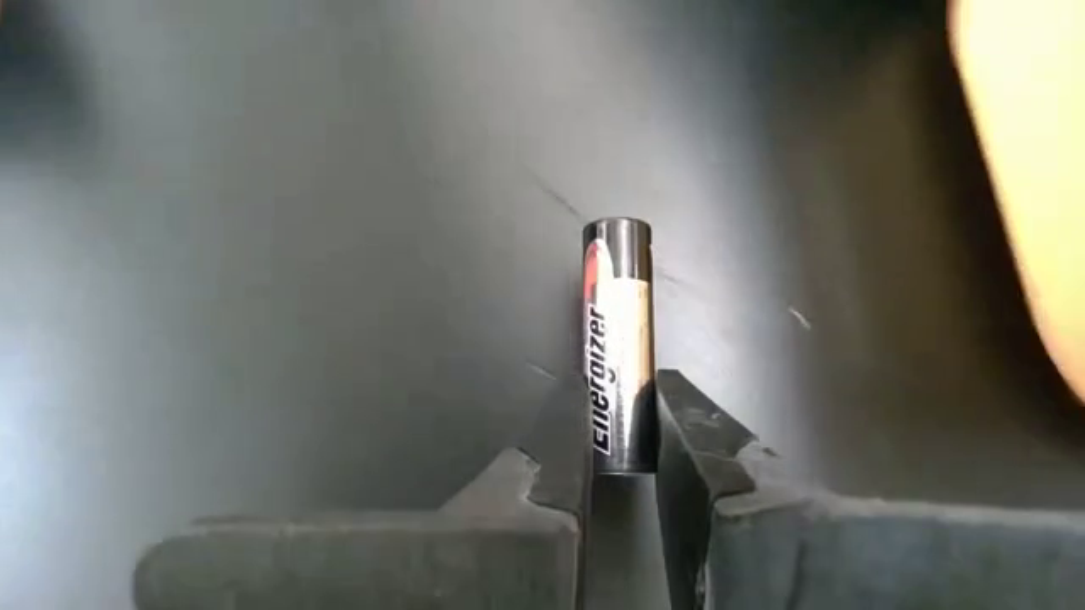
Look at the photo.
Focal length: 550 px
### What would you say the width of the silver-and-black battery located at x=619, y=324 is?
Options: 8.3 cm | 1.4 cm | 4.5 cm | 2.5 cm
1.4 cm

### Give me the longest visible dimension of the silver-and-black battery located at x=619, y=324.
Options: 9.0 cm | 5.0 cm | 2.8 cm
5.0 cm

